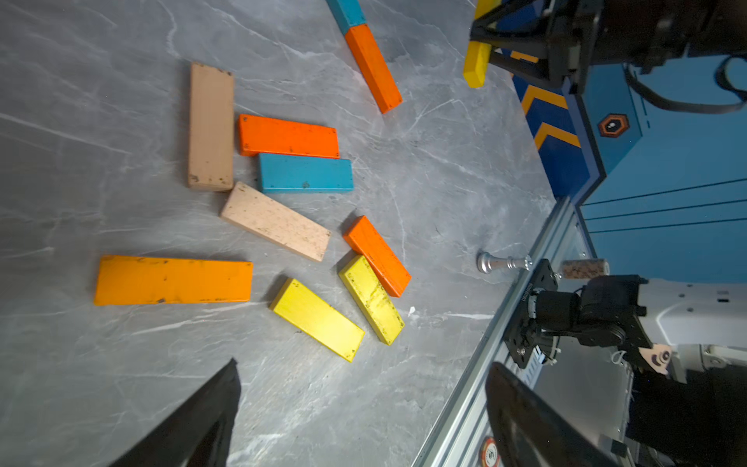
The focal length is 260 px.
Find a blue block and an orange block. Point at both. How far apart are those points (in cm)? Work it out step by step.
Blue block: at (289, 174), depth: about 22.5 cm
Orange block: at (362, 237), depth: about 26.0 cm
Offset in the image plane: about 8.1 cm
Depth offset = 26.0 - 22.5 = 3.5 cm
Distance = sqrt(offset in the image plane^2 + depth offset^2) = sqrt(8.1^2 + 3.5^2) = 8.8 cm
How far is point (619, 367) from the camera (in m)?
0.702
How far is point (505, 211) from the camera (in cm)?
44.6
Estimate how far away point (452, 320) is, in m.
0.344
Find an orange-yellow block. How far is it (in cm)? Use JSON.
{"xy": [136, 279], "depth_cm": 16.4}
